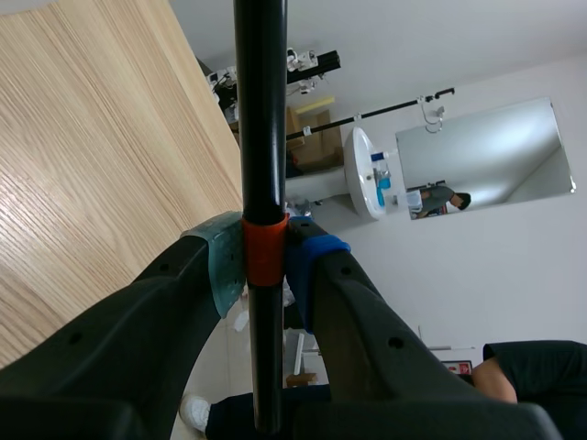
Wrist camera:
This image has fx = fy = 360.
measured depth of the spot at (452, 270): 2.40 m.
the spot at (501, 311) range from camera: 2.26 m.
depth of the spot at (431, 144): 2.51 m.
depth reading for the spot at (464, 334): 2.32 m.
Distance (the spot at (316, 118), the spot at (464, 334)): 1.78 m.
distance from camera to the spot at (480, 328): 2.29 m.
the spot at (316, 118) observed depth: 2.59 m.
